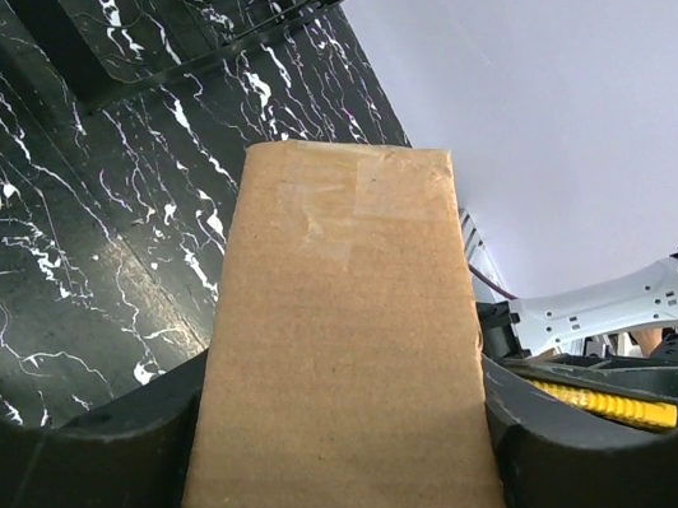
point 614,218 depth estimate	80 centimetres
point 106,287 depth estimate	40 centimetres
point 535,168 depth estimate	81 centimetres
